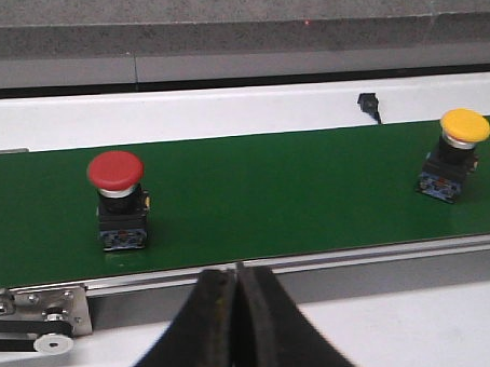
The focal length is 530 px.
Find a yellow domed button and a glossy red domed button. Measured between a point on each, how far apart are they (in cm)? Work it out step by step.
Yellow domed button: pixel (463, 124), depth: about 42.0 cm
Glossy red domed button: pixel (113, 170), depth: about 37.2 cm
Offset across the image: about 26.8 cm
Depth offset = 42.0 - 37.2 = 4.8 cm
Straight-line distance = sqrt(offset across the image^2 + depth offset^2) = sqrt(26.8^2 + 4.8^2) = 27.2 cm
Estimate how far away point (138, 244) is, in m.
0.41
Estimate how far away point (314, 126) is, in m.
0.64
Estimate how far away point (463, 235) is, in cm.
43.2
